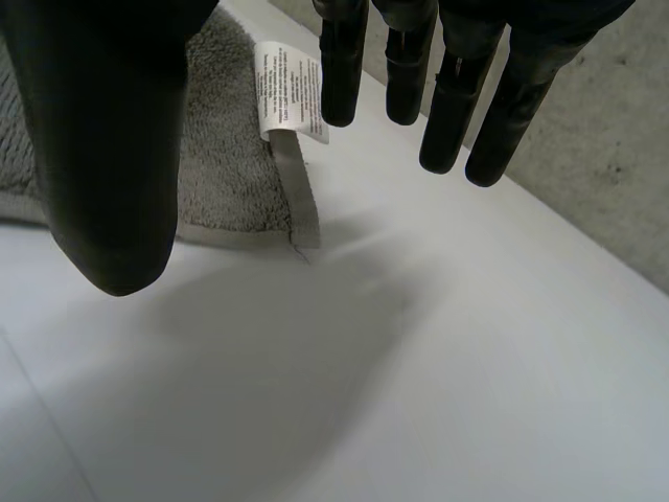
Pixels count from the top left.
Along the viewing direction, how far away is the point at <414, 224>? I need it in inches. It's roughly 11.7 inches from the lens.
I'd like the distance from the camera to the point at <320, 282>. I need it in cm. The depth is 20.9 centimeters.
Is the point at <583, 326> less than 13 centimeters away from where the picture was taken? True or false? false
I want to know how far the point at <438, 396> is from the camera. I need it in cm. It's about 18.8 centimeters away.
